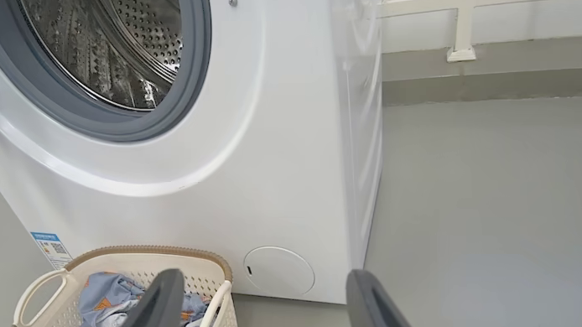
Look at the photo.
viewer distance to the spot at pixel (350,256): 541 millimeters
the spot at pixel (398,111) z distance from camera: 1191 millimeters
lens-to-spot at pixel (70,109) distance: 562 millimeters
